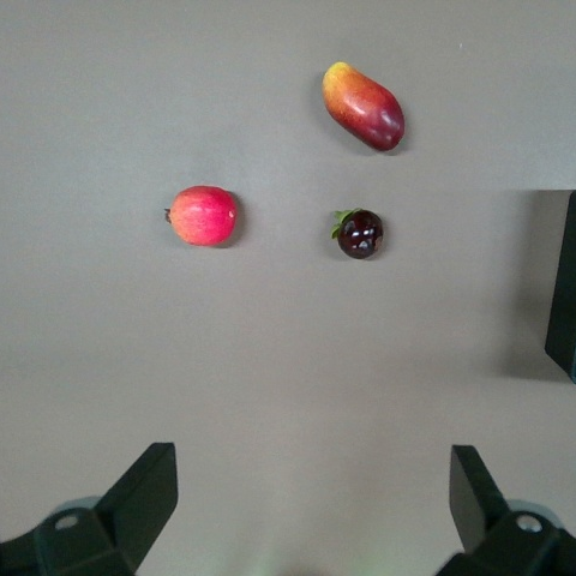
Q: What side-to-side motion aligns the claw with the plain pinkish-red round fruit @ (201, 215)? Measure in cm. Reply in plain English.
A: 15.9 cm left, roughly.
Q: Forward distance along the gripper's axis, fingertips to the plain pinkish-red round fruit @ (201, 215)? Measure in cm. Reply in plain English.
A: It's 40.1 cm.
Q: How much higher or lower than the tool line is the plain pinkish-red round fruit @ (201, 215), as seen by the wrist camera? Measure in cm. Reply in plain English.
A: About 12.0 cm up.
